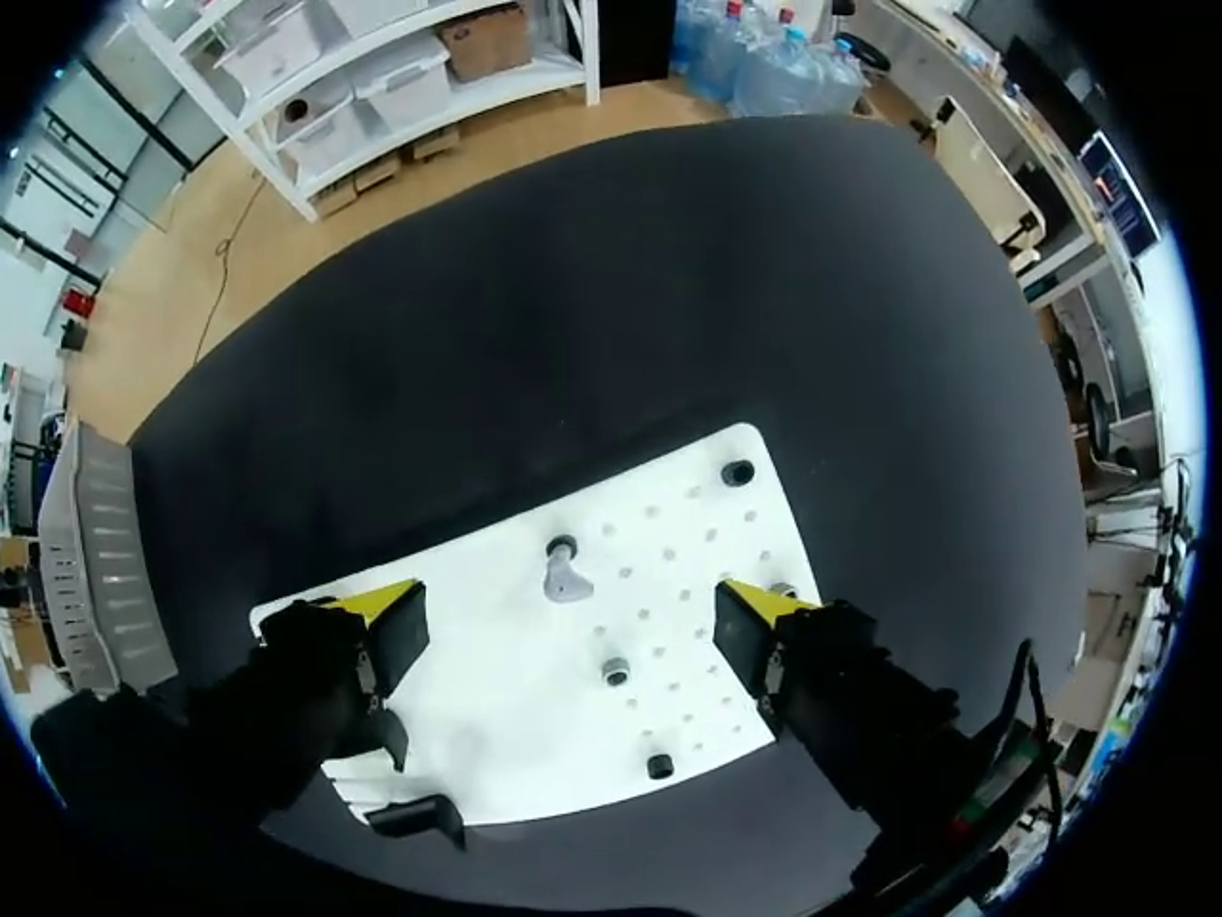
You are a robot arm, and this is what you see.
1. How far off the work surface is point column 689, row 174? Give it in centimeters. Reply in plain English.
Point column 689, row 174 is 0.0 centimetres above the work surface.
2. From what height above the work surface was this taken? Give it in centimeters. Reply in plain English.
The lens's height over the work surface is 17.8 centimetres.
